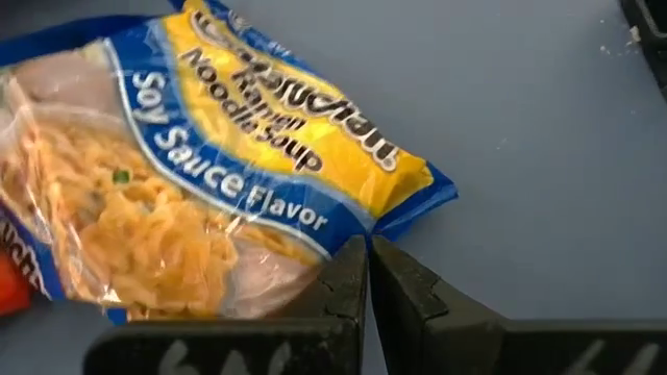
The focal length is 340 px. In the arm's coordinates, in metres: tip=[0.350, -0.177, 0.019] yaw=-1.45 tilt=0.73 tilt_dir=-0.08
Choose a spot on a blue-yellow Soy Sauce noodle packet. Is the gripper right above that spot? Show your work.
Blue-yellow Soy Sauce noodle packet: pixel (229, 177)
Going straight down, the gripper lands at: (353, 259)
Gap right in the image ≈ -0.044 m
Gap up in the image ≈ 0.018 m
Image right, in the arm's axes = (cos(yaw), sin(yaw)) = (cos(-1.45), sin(-1.45)) = (0.121, -0.993)
Image up, in the arm's axes = (-sin(yaw), cos(yaw)) = (0.993, 0.121)
Move = gap right × image right + gap up × image up = -0.044 × (0.121, -0.993) + 0.018 × (0.993, 0.121) = (0.013, 0.046) m
Goal = tip + move = (0.350, -0.177) + (0.013, 0.046) = (0.363, -0.131) m
Distance to move = √(0.013² + 0.046²) = 0.048 m
Lined up (within 0.02 m)? 0.048 ≥ 0.02, so no
